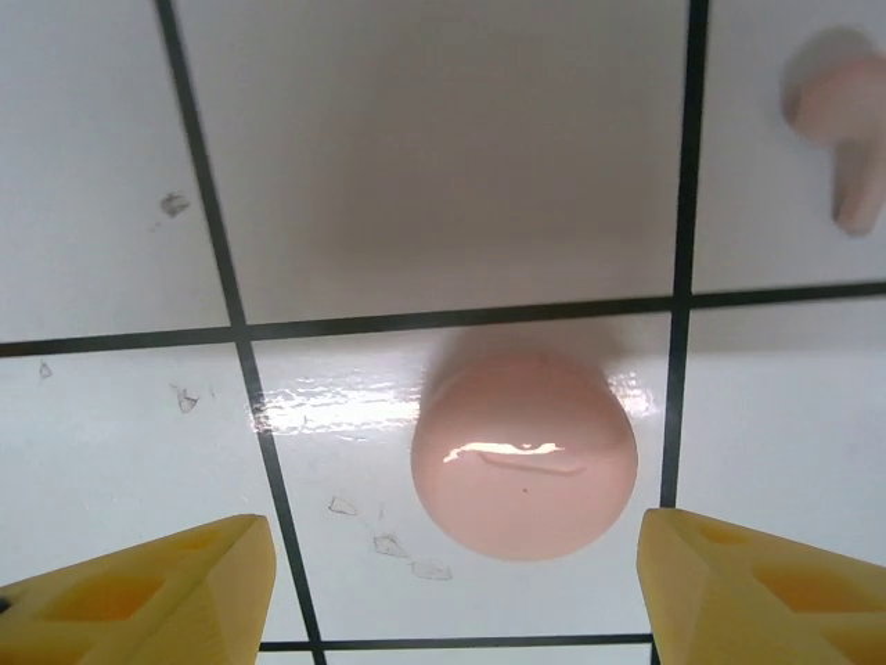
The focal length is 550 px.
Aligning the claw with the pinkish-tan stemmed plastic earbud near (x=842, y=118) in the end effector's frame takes 74 mm right and 64 mm up.
